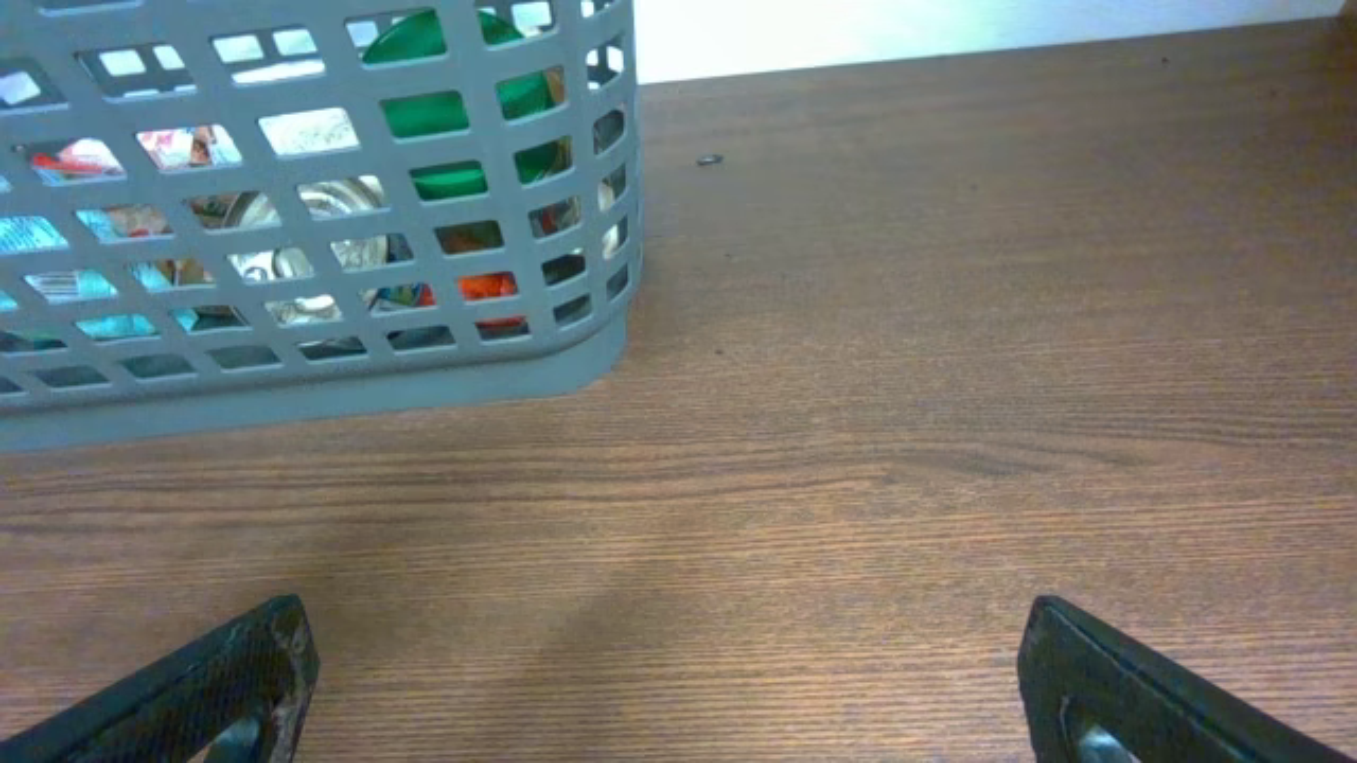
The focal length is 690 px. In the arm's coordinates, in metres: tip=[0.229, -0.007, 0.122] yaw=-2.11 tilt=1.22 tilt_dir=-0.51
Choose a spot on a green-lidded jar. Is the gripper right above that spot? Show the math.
Green-lidded jar: at (427, 115)
Spot straight below the gripper: below the picture
Offset right in the picture ~ -0.080 m
Offset up in the picture ~ 0.172 m
Picture right, in the arm's axes = (cos(yaw), sin(yaw)) = (cos(-2.11), sin(-2.11)) = (-0.513, -0.858)
Picture up, in the arm's axes = (-sin(yaw), cos(yaw)) = (0.858, -0.513)
Move = offset right * picture right + offset up * picture up = -0.080 * (-0.513, -0.858) + 0.172 * (0.858, -0.513) = (0.189, -0.020) m
Target = tip + move = (0.229, -0.007) + (0.189, -0.020) = (0.418, -0.027) m
Distance to move = sqrt(0.189**2 + (-0.020)**2) = 0.190 m
Lined up (within 0.02 m)? 0.190 >= 0.02, so no
